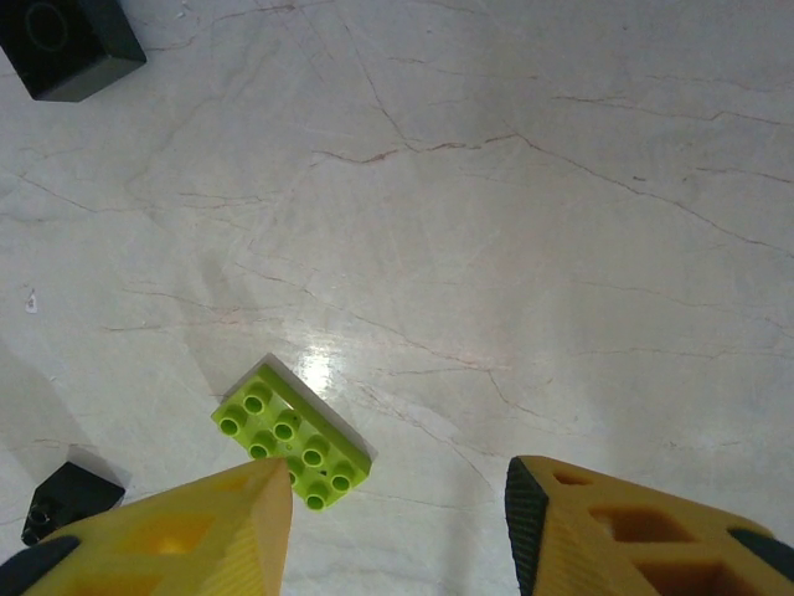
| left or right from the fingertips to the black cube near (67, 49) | Left. |
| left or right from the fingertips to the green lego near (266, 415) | Left. |
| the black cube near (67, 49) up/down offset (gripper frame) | Up by 3.0 in. |
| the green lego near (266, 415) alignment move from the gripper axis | Left by 2.1 in, down by 2.2 in. |
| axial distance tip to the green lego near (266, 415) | 3.5 in. |
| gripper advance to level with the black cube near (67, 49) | 3.7 in. |
